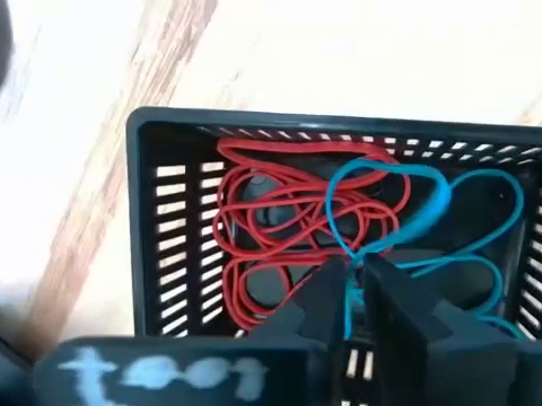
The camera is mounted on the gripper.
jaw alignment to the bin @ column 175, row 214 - Left by 3 inches and up by 0 inches
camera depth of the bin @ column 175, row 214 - 5 inches
